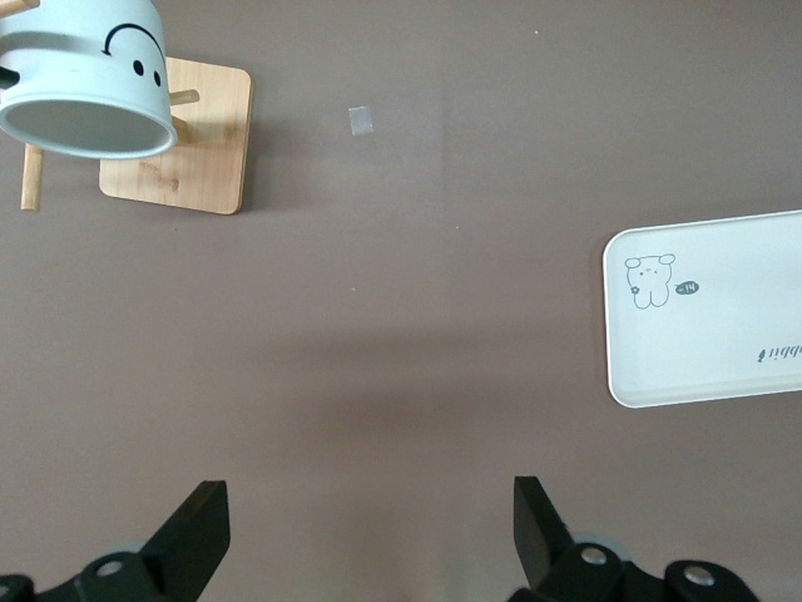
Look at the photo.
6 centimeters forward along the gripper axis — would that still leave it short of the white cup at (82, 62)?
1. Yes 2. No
1.
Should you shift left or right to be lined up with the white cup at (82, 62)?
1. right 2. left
2.
